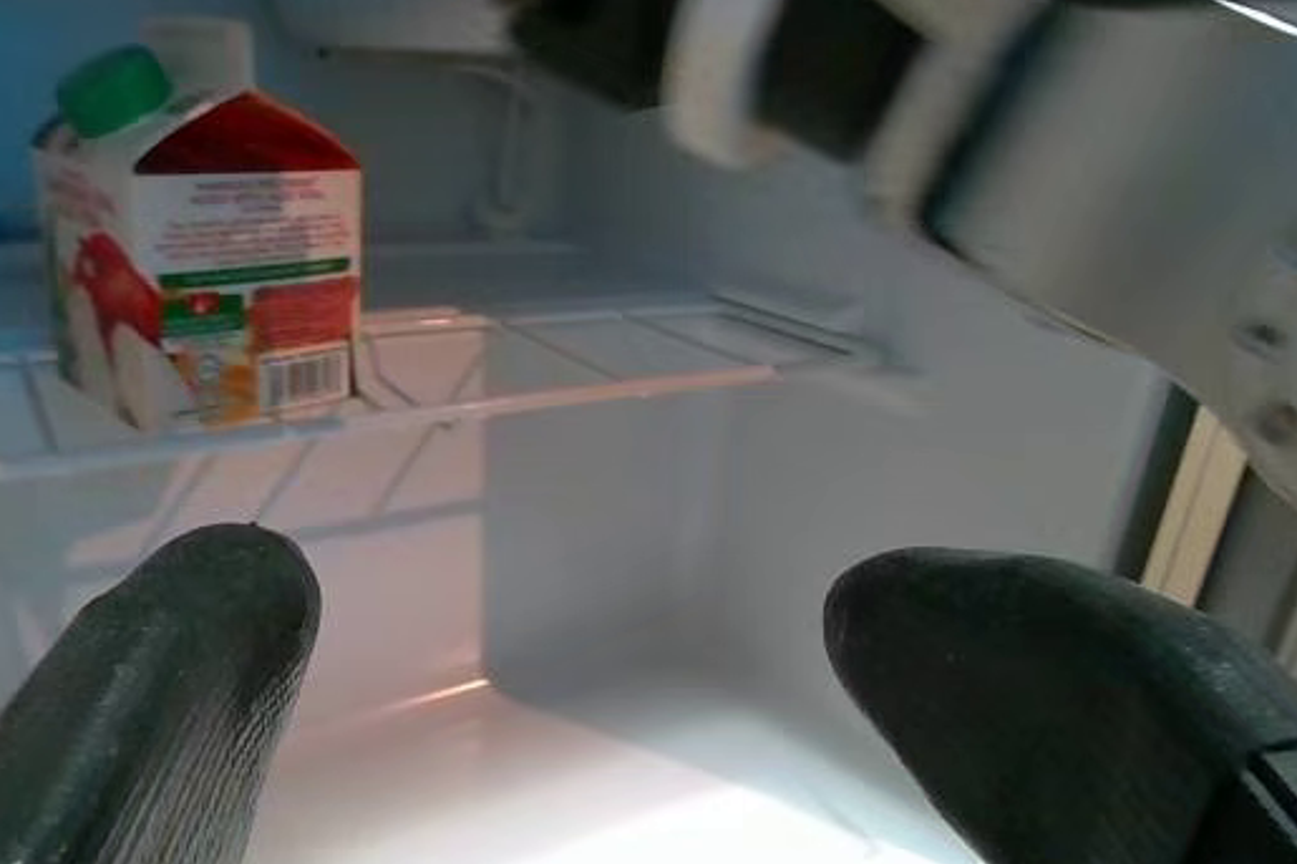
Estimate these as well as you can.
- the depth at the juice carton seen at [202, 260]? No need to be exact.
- 28 cm
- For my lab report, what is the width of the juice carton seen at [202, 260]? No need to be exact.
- 9 cm
